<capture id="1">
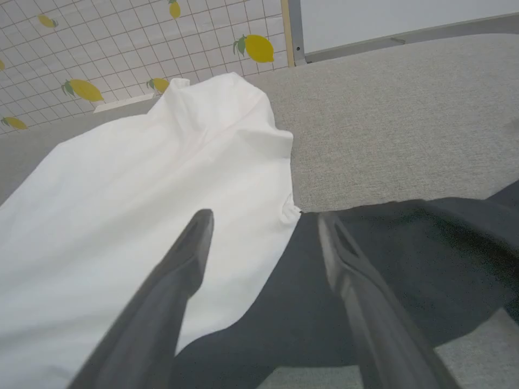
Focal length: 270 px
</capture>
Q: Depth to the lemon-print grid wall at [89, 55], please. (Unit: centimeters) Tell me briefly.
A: Depth: 78.0 centimeters.
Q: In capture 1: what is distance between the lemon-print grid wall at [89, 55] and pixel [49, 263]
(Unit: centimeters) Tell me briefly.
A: 82.6 centimeters or so.
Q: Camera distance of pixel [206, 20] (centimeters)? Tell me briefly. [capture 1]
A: Roughly 73.3 centimeters from the viewpoint.
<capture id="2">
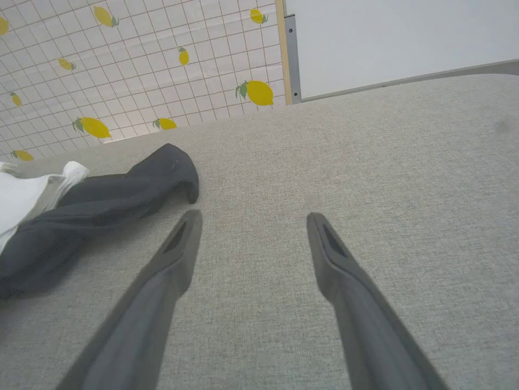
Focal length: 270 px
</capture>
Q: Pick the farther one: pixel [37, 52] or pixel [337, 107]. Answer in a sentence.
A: Pixel [37, 52] sits farther back.
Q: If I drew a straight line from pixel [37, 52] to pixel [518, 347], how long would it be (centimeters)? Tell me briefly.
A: Around 111.2 centimeters, point to point.
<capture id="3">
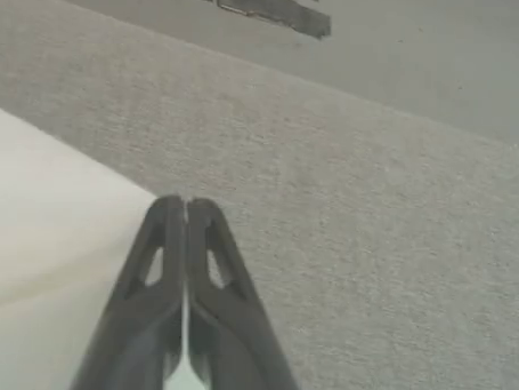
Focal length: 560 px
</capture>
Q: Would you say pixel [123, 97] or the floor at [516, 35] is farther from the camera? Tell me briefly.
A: Looks like the floor at [516, 35].
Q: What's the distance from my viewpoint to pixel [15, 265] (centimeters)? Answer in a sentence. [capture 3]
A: The depth is 15.1 centimeters.
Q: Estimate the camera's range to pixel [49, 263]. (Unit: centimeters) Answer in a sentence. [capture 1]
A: I'd estimate 20.7 centimeters.
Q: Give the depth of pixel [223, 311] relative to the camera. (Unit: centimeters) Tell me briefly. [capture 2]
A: Around 16.8 centimeters.
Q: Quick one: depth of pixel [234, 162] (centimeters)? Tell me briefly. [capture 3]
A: 23.7 centimeters or so.
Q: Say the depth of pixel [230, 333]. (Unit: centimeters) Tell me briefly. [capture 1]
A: Close to 16.2 centimeters.
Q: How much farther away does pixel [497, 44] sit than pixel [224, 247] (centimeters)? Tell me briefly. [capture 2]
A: Estimated 79.8 centimeters.
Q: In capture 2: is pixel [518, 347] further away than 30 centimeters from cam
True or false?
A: False.
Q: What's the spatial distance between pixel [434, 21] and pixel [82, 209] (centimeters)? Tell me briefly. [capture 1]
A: approx 124.8 centimeters
